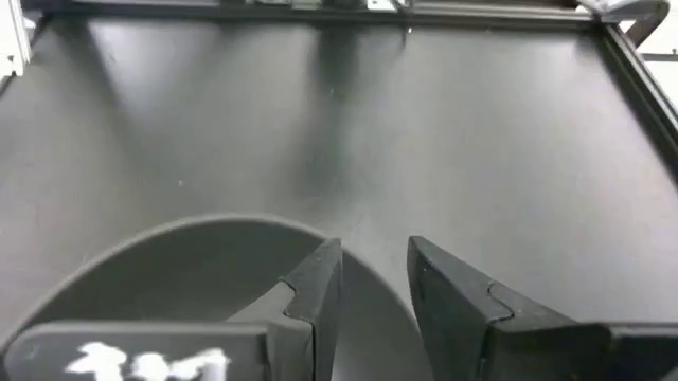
Estimate the distance that separates pixel (109,125) and pixel (182,32). Answer in centimetres.
Answer: 15.7
Depth ordering question: pixel (182,32) in front of pixel (109,125) relative to the camera? (Y/N)
Answer: N.
what depth is pixel (179,204) at
Answer in centimetres.
Answer: 30.7
Say the depth of pixel (186,356). Answer in centimetres.
Answer: 3.5
Which is at a greater distance from the camera, pixel (183,30) or pixel (479,216)?
Answer: pixel (183,30)
the depth at pixel (233,178), in centimetres?
Answer: 32.5
